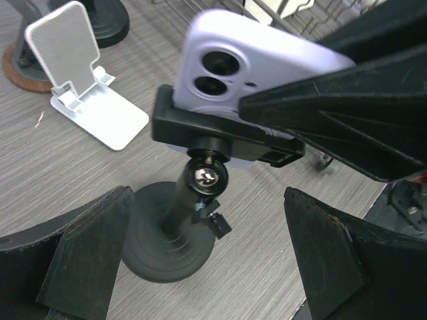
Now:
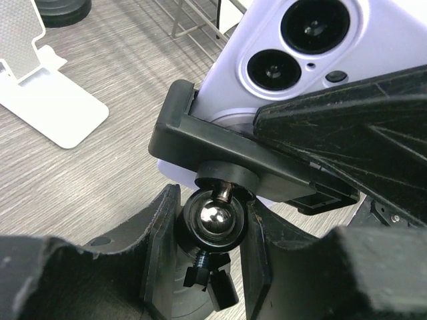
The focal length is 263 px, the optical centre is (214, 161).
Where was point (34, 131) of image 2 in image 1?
[91, 137]
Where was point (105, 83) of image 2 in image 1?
[144, 93]
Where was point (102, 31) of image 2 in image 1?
[139, 48]
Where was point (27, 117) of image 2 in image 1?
[84, 125]
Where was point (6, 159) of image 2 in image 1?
[71, 160]
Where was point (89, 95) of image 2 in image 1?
[132, 104]
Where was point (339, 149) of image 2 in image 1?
moved
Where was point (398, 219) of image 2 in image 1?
[417, 211]
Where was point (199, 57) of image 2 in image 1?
hidden
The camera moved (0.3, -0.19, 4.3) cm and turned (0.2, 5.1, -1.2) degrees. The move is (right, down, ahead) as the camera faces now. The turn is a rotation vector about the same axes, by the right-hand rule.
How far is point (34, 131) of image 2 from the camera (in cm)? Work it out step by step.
Same point in image 1: (91, 137)
Lens distortion: small
With the camera's turn undone = (91, 137) rotated by (-0.2, -5.1, 1.2) degrees = (62, 134)
Disparity in x = 62 - 34 = 28 px
Pixels from centre = 62 - 214 = -152 px
Depth = (focal length · move right - pixels from centre · move ahead) / disparity = (263 · 0.3 - (-152) · 4.3) / 28 = (78.9 - (-653.6)) / 28 = 732.5 / 28 = 26.2 cm
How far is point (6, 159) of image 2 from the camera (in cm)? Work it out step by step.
Same point in image 1: (71, 160)
Lens distortion: small
With the camera's turn undone = (71, 160) rotated by (-0.2, -5.1, 1.2) degrees = (39, 157)
Disparity in x = 39 - 6 = 33 px
Pixels from centre = 39 - 214 = -175 px
Depth = (focal length · move right - pixels from centre · move ahead) / disparity = (263 · 0.3 - (-175) · 4.3) / 33 = (78.9 - (-752.5)) / 33 = 831.4 / 33 = 25.2 cm
